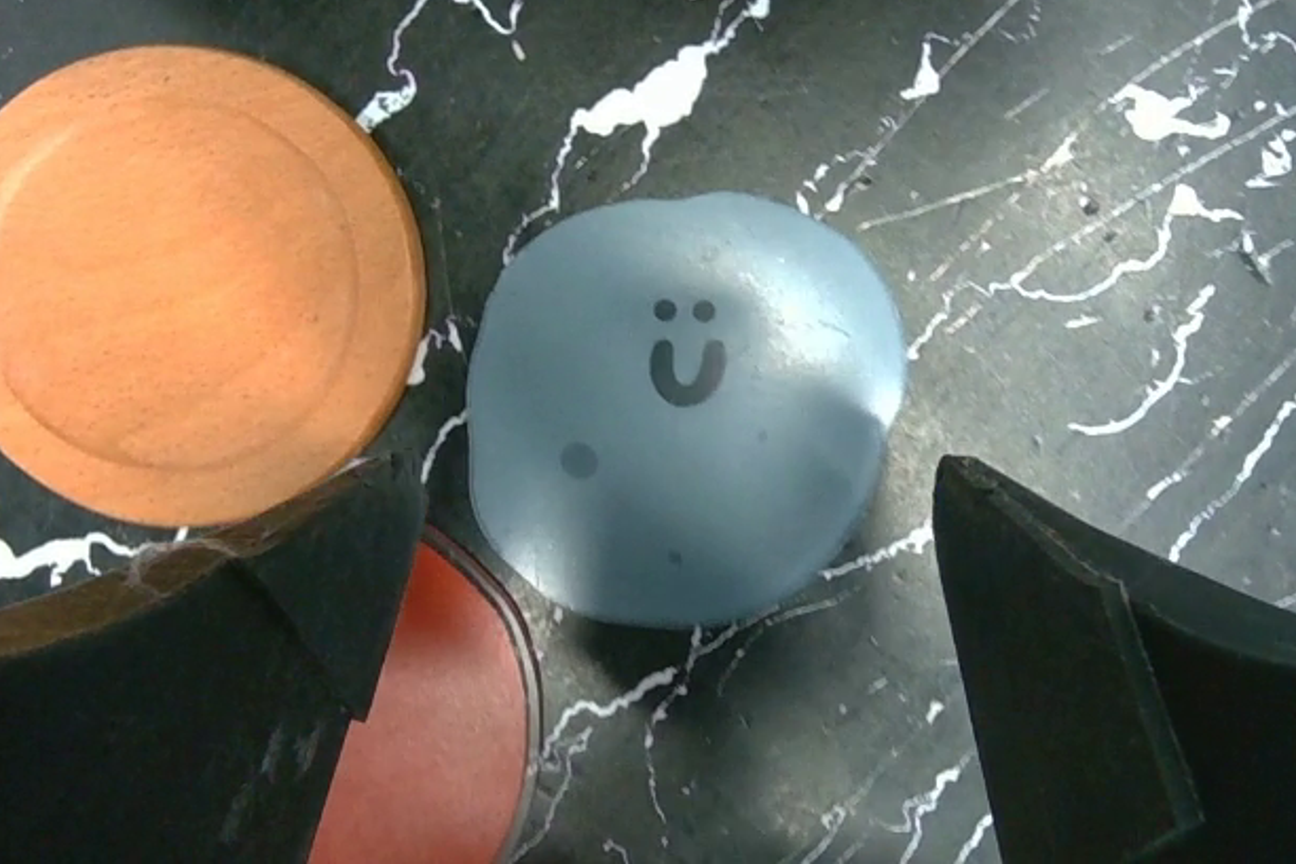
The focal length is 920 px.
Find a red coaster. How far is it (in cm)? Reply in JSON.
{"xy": [428, 801], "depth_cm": 17.8}
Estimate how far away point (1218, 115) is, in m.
0.182
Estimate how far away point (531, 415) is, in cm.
17.8
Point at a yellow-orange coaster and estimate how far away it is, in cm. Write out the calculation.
Location: (178, 260)
Opposite edges: (100, 512), (251, 59)
Size in pixels = √((251 - 100)² + (512 - 59)²) = 478 px
Actual size ≈ 8.9 cm
Depth = focal length × actual size / size in pixels = 920 × 8.9 / 478 = 17.1 cm
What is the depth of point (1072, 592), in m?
0.093
